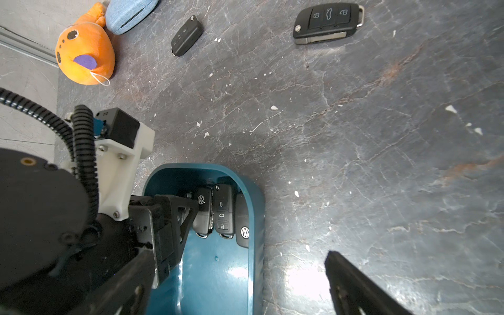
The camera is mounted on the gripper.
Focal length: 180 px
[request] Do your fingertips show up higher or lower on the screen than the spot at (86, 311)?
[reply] higher
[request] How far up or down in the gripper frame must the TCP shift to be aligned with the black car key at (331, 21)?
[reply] 125 mm up
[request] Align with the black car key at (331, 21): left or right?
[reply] right
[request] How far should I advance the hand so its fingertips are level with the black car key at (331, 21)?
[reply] roughly 168 mm
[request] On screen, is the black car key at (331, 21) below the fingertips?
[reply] no
